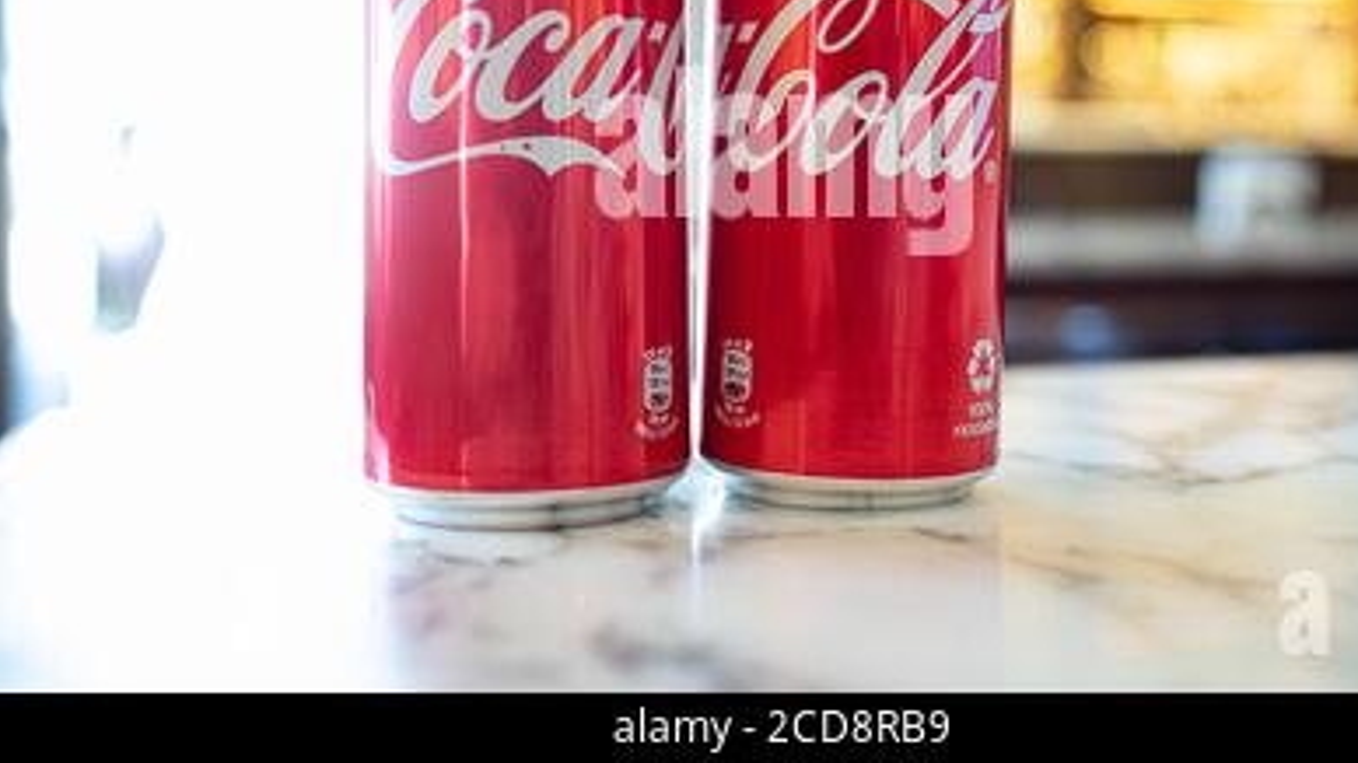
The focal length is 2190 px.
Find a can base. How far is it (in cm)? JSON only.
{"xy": [526, 505], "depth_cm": 39.0}
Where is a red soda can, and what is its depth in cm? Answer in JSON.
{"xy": [859, 89], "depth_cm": 40.4}
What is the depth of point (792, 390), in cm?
40.7
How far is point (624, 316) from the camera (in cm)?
39.6
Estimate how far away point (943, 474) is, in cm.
40.9
